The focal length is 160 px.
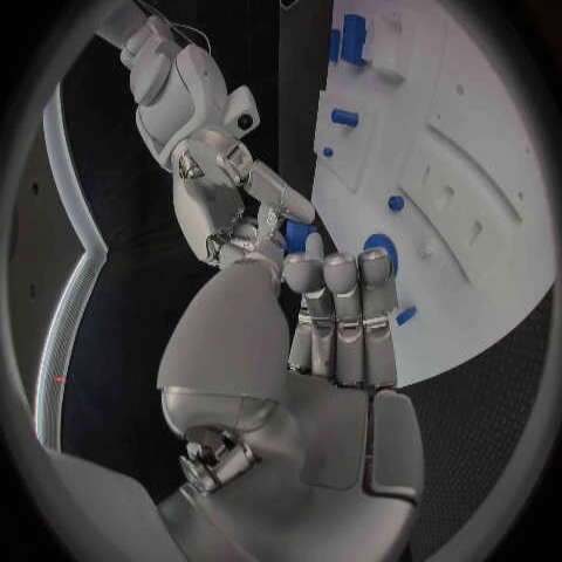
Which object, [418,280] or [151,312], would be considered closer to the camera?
[418,280]

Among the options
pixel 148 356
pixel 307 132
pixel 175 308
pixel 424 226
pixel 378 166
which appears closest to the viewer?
pixel 424 226

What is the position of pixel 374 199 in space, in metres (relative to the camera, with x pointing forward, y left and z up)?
(0.191, -0.125, 0.090)

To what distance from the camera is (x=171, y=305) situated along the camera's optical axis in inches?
32.29

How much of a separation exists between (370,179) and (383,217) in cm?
4.7

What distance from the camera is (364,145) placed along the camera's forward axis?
0.17 metres

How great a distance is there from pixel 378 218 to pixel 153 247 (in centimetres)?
155.7

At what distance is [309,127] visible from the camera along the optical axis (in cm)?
31.6

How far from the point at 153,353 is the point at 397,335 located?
3.291ft

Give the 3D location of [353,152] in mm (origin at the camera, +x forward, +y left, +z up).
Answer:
(190, -99, 148)

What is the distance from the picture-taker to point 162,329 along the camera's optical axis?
0.72 meters

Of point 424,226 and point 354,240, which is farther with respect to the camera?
point 354,240

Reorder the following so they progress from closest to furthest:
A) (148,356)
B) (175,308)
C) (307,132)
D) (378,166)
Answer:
(378,166) < (307,132) < (148,356) < (175,308)

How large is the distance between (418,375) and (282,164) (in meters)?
0.66

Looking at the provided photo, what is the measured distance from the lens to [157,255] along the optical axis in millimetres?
1037

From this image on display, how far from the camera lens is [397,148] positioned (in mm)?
129

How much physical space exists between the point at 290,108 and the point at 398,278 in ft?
1.59

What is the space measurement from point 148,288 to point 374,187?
127.8 centimetres

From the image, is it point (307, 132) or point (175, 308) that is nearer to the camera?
point (307, 132)

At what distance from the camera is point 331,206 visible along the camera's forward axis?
1.004 ft

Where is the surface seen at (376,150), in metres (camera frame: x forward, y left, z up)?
(0.159, -0.119, 0.135)

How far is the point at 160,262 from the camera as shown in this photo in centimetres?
100.2

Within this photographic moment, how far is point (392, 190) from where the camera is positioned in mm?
155
